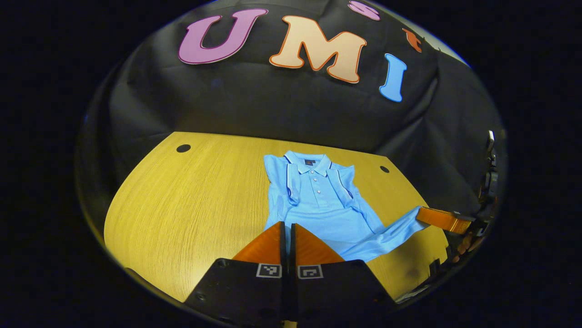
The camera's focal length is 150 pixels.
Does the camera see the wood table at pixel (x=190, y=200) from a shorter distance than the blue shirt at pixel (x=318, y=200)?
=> yes
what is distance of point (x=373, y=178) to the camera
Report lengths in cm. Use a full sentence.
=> In this image, the depth of point (x=373, y=178) is roughly 47.1 cm.
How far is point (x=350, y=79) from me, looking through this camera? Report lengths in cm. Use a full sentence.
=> From the viewpoint of this photo, point (x=350, y=79) is 40.8 cm away.
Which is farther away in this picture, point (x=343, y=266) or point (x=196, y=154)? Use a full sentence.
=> In terms of distance to the camera, between point (x=343, y=266) and point (x=196, y=154) the larger belongs to point (x=196, y=154).
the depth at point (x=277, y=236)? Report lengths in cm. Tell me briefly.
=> The distance from the camera to point (x=277, y=236) is 11.0 cm.
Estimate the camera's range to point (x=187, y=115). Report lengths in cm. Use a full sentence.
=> Seen from the camera, point (x=187, y=115) lies at a depth of 41.2 cm.
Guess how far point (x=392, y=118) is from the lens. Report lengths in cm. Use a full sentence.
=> Relative to the camera, point (x=392, y=118) sits at a depth of 53.7 cm.
